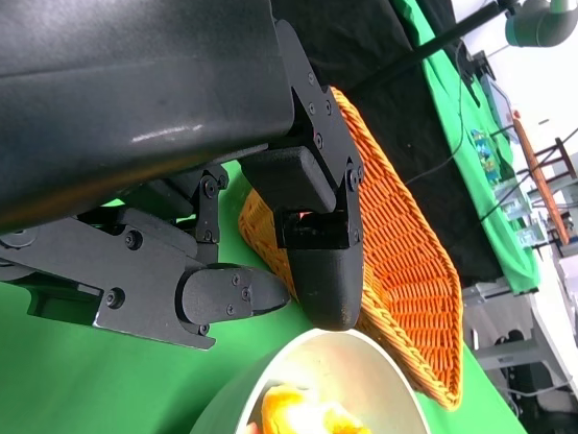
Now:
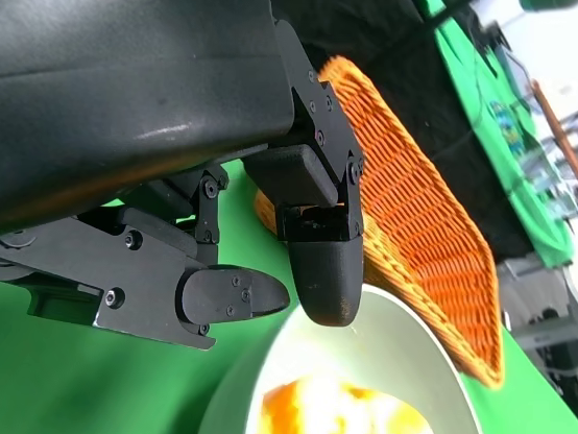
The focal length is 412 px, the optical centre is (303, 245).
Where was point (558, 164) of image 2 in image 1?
[531, 193]
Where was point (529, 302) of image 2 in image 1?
[497, 322]
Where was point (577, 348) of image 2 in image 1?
[539, 370]
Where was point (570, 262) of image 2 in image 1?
[536, 289]
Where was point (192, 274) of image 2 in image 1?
on the gripper
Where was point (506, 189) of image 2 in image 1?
[480, 215]
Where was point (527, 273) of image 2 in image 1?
[495, 297]
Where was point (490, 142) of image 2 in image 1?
[468, 169]
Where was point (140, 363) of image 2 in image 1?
[116, 372]
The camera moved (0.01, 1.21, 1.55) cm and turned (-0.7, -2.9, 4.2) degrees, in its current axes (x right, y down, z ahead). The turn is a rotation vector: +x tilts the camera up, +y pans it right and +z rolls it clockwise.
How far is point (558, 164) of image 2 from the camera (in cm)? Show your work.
In image 1: (531, 193)
Lens distortion: small
With the camera's turn undone = (531, 193) rotated by (0.7, 2.9, -4.2) degrees = (555, 168)
Shift in y = 168 - 164 = 4 px, too small to triangulate
Depth by eye ≈ 102.7 cm
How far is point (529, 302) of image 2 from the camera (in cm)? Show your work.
In image 1: (497, 322)
Lens distortion: small
With the camera's turn undone = (497, 322) rotated by (0.7, 2.9, -4.2) degrees = (528, 303)
Shift in x = 528 - 529 = -1 px, too small to triangulate
Depth by eye ≈ 249.7 cm
